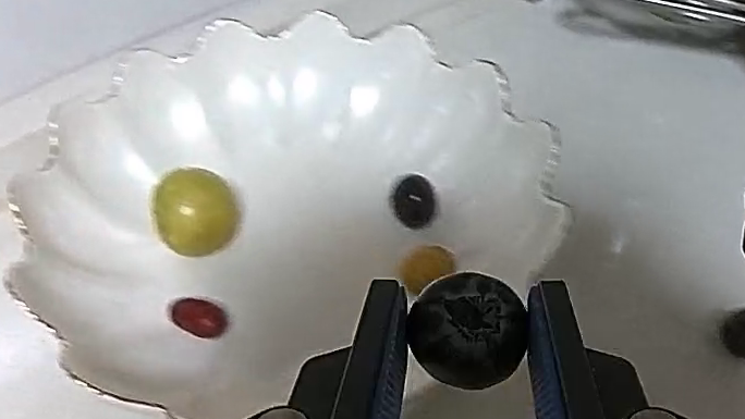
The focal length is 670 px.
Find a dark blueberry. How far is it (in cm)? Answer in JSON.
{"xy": [468, 331], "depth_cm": 11.6}
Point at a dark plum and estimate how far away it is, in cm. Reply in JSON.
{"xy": [744, 331], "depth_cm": 31.9}
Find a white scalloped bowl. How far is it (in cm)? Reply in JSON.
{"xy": [298, 86], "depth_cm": 42.3}
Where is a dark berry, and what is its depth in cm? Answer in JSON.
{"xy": [414, 198], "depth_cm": 36.4}
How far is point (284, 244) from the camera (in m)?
0.360
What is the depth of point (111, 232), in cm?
33.3
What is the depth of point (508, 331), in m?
0.117
